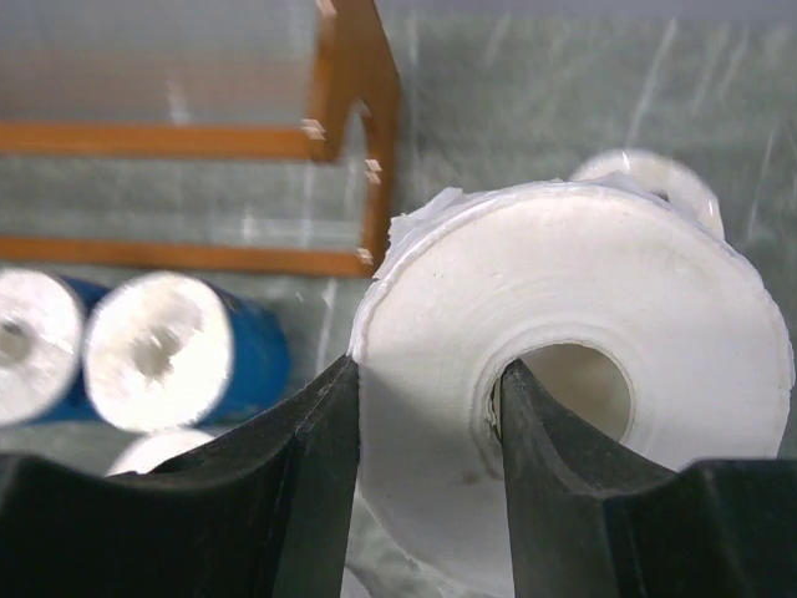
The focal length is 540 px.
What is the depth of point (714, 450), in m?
0.135
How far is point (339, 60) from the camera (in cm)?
33.1
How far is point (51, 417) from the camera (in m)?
0.385
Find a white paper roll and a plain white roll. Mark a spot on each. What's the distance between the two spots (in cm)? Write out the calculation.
White paper roll: at (529, 267), depth ≈ 12.6 cm
Plain white roll: at (15, 320), depth ≈ 37.9 cm
Offset across the image ≈ 32.9 cm
Depth offset = 37.9 - 12.6 = 25.3 cm
Total distance = √(offset across the image² + depth offset²) = √(32.9² + 25.3²) = 41.5 cm
